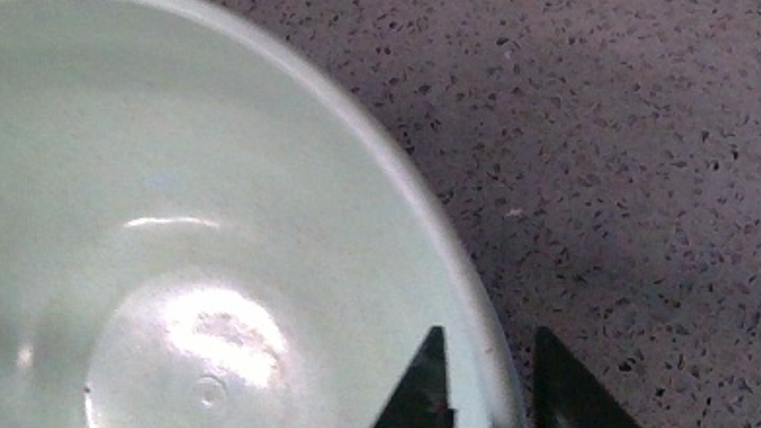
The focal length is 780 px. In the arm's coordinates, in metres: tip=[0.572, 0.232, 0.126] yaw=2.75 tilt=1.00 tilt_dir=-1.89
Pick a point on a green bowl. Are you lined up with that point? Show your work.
Green bowl: pixel (119, 275)
Spot straight below the gripper: (468, 346)
Gap right in the image ≈ -0.070 m
Gap up in the image ≈ 0.025 m
Image right, in the arm's axes = (cos(yaw), sin(yaw)) = (cos(2.75), sin(2.75)) = (-0.924, 0.382)
Image up, in the arm's axes = (-sin(yaw), cos(yaw)) = (-0.382, -0.924)
Move = gap right × image right + gap up × image up = -0.070 × (-0.924, 0.382) + 0.025 × (-0.382, -0.924) = (0.055, -0.050) m
Goal = tip + move = (0.572, 0.232) + (0.055, -0.050) = (0.627, 0.182) m
Length of the move = √(0.055² + (-0.050)²) = 0.074 m
Lined up (within 0.02 m)? 0.074 ≥ 0.02, so no
